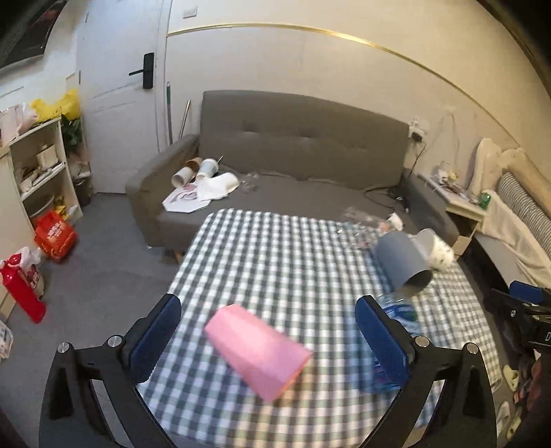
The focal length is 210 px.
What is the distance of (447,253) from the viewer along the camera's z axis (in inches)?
11.90

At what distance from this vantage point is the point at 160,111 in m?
1.036

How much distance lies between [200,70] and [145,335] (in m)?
1.308

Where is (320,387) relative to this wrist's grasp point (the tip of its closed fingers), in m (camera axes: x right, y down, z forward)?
(0.057, 0.129, 0.050)

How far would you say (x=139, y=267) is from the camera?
36.12 inches

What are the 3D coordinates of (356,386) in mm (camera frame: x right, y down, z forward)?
(101, 170, 179)

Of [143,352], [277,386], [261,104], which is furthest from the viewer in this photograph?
[261,104]

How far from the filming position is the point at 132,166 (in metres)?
1.277

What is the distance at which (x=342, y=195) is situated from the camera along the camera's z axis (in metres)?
0.983

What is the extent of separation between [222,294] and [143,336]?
0.683 ft

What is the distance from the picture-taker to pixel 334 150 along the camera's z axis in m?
1.001

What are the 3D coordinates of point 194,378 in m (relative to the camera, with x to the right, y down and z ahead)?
(-0.078, 0.150, 0.178)

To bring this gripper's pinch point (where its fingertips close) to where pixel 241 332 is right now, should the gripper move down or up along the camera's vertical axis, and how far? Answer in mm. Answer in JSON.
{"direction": "down", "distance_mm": 51}

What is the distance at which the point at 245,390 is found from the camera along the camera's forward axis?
17.5cm

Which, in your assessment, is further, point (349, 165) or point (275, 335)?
point (349, 165)

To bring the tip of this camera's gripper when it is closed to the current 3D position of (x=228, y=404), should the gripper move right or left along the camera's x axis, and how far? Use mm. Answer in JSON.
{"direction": "left", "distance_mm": 39}

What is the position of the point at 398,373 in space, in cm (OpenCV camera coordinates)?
(5.0, 5.2, 5.6)

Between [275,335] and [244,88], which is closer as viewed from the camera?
[275,335]

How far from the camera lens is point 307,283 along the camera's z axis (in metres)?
0.299

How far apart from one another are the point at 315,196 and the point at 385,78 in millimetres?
844

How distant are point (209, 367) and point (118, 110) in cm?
162.6

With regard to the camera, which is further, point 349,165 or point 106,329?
point 349,165

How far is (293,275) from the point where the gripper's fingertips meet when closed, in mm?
185

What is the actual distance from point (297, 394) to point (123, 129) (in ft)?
5.470

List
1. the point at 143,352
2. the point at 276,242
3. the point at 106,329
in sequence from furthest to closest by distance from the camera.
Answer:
the point at 106,329
the point at 276,242
the point at 143,352

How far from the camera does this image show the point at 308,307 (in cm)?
26.7

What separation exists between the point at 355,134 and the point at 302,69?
1.485ft
